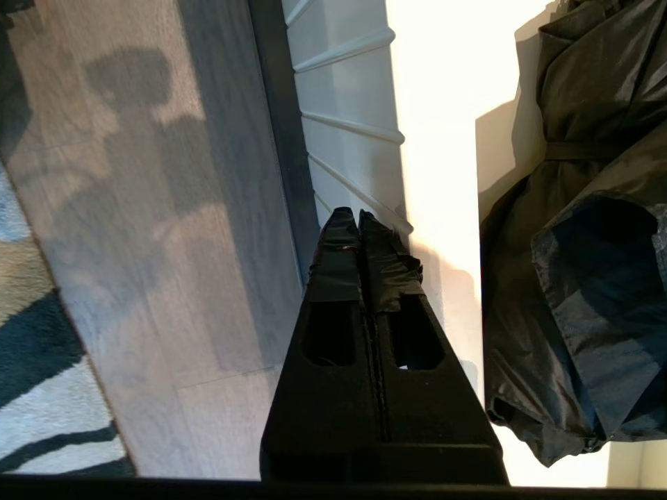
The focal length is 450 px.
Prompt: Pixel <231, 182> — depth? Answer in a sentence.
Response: Seen from the camera, pixel <231, 182> lies at a depth of 498mm.

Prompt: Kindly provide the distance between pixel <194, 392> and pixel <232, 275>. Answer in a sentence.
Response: A straight line from pixel <194, 392> to pixel <232, 275> would be 169mm long.

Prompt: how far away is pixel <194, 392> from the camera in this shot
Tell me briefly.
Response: Pixel <194, 392> lies at roughly 568mm from the camera.

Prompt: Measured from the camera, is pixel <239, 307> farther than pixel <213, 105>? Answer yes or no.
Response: yes

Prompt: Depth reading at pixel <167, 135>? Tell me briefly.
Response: The depth at pixel <167, 135> is 468mm.

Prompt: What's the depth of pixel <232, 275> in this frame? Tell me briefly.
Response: In this image, the depth of pixel <232, 275> is roughly 533mm.

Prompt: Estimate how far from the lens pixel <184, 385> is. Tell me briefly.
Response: In camera coordinates, pixel <184, 385> has a depth of 561mm.

